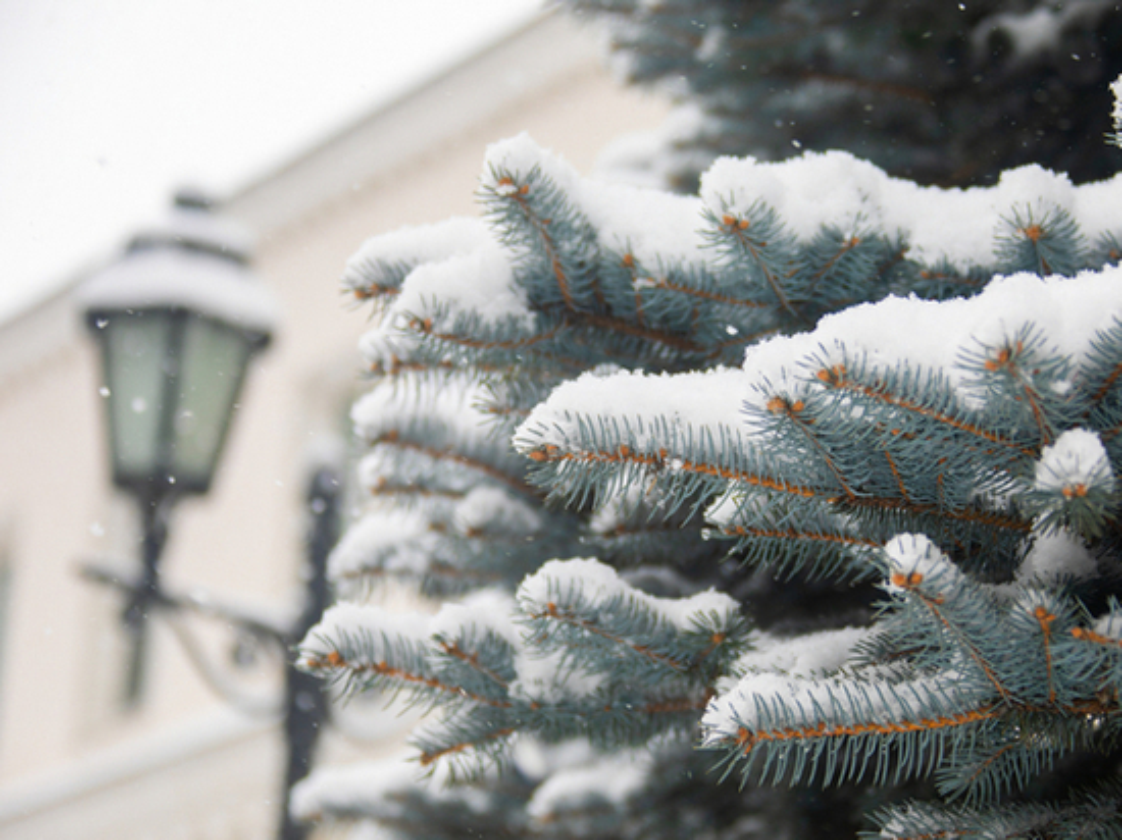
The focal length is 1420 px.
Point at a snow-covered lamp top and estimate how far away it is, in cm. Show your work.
Position in the image: (186, 270)
Edge pixels: (94, 274), (258, 278)
Size in the image = sqrt((258 - 94)^2 + (278 - 274)^2) = 164 px
Actual size ≈ 34.4 cm
Depth = focal length * actual size / size in the image = 1420 * 34.4 / 164 = 297.9 cm
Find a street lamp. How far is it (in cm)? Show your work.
Position in the image: (174, 368)
Edge pixels: (129, 698), (194, 196)
Size in the image = sqrt((194 - 129)^2 + (698 - 196)^2) = 506 px
Actual size ≈ 103.4 cm
Depth = focal length * actual size / size in the image = 1420 * 103.4 / 506 = 290.2 cm
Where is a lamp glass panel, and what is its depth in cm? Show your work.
Position in the image: (205, 396)
Edge pixels: (188, 488), (219, 323)
Size in the image = sqrt((219 - 188)^2 + (488 - 323)^2) = 168 px
Actual size ≈ 34.4 cm
Depth = focal length * actual size / size in the image = 1420 * 34.4 / 168 = 290.8 cm
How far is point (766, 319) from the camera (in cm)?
180.9
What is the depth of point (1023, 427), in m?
1.461
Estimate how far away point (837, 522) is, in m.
1.609
